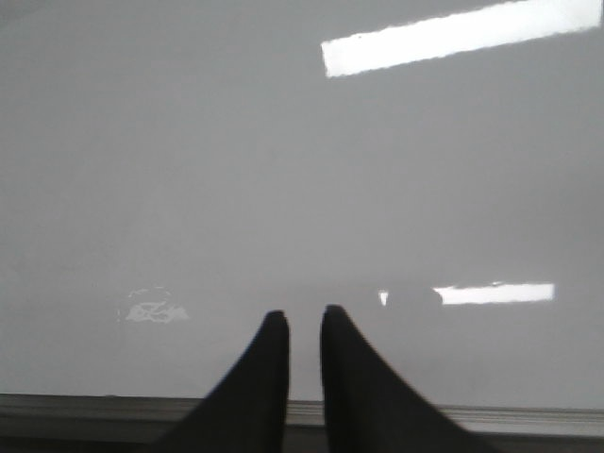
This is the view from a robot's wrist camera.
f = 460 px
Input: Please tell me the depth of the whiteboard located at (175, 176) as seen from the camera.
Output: 417 millimetres
